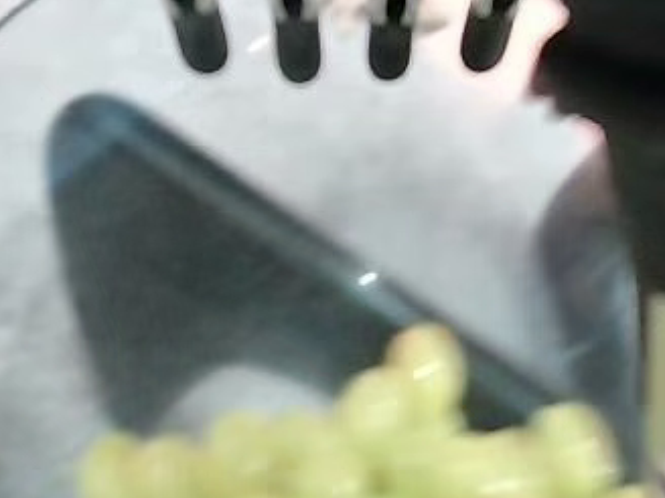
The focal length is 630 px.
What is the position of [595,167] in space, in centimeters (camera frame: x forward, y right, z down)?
(39.8, 16.7, -5.3)

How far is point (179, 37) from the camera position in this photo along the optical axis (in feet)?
0.40

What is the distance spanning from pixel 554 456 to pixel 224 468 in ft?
0.30

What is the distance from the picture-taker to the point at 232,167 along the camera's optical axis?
347mm

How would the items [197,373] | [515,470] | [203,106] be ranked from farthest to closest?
[203,106]
[197,373]
[515,470]

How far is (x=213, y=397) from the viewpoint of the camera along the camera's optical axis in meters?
0.26

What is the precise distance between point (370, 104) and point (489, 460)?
27.5 cm

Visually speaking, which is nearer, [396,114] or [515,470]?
[515,470]

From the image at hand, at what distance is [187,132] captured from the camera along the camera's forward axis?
357 millimetres

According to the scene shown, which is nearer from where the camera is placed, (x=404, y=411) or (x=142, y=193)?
(x=404, y=411)

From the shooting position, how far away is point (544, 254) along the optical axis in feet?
1.16

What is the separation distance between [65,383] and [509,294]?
8.43 inches

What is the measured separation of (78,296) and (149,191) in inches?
2.84

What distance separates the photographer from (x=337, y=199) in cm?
34.9

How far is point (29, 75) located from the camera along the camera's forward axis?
34.9 centimetres

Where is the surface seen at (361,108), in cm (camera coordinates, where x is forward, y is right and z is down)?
(39.5, 1.9, -9.0)

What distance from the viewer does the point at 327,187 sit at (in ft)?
1.16

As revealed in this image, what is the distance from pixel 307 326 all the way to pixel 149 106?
166 millimetres

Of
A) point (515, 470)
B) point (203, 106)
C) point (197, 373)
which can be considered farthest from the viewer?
point (203, 106)

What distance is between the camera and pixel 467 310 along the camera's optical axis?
0.32 m

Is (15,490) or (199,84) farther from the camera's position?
(199,84)

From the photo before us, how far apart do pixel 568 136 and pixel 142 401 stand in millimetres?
310

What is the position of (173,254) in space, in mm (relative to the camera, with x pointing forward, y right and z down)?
(305, -76, 2)
